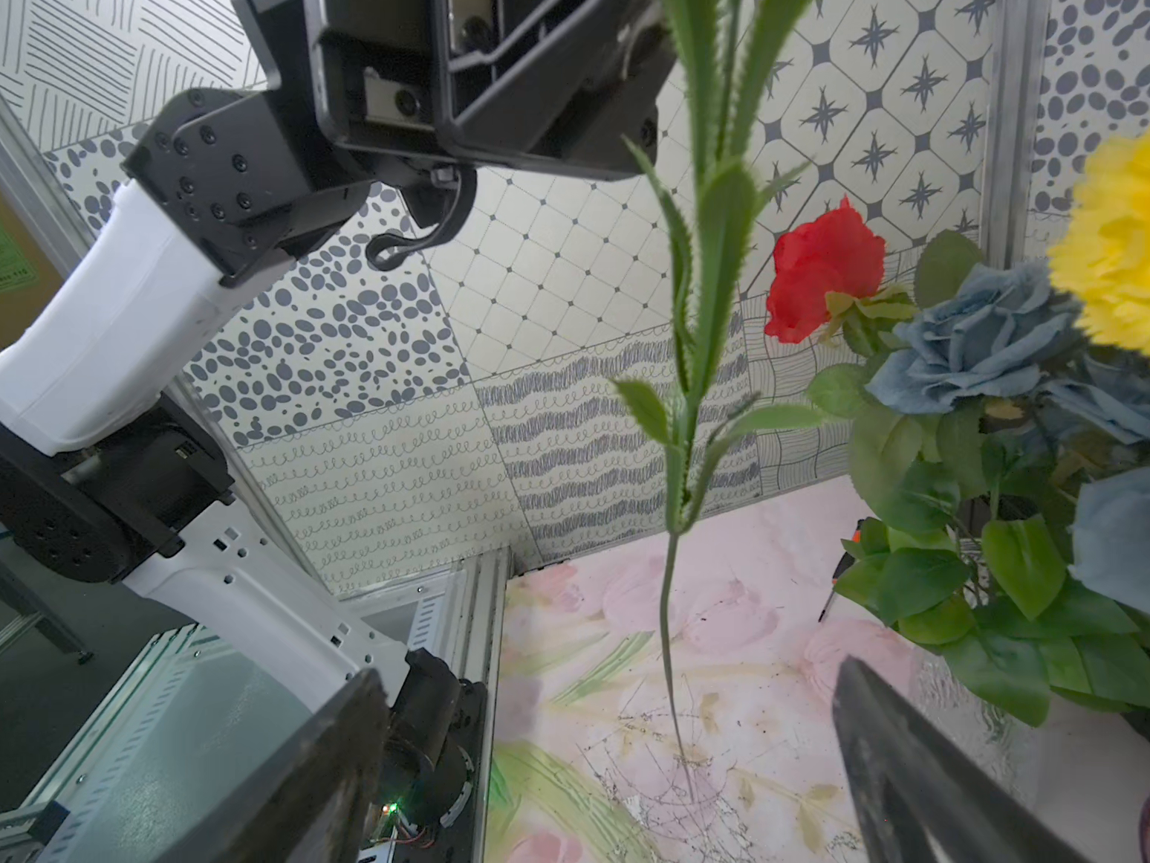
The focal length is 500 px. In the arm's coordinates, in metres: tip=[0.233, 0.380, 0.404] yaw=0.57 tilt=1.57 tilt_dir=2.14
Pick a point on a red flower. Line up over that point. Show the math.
Red flower: at (823, 272)
Where the gripper would land: below the image
Gap right in the image: about 0.133 m
Gap up in the image: about 0.244 m
Image right, in the arm's axes = (cos(yaw), sin(yaw)) = (cos(0.57), sin(0.57)) = (0.842, 0.540)
Image up, in the arm's axes = (-sin(yaw), cos(yaw)) = (-0.540, 0.842)
Move = gap right * image right + gap up * image up = 0.133 * (0.842, 0.540) + 0.244 * (-0.540, 0.842) = (-0.020, 0.277) m
New position = tip + move = (0.233, 0.380) + (-0.020, 0.277) = (0.213, 0.657) m
Length of the move = sqrt((-0.020)^2 + 0.277^2) = 0.278 m
Lined up already (within 0.02 m)? 0.278 >= 0.02, so no
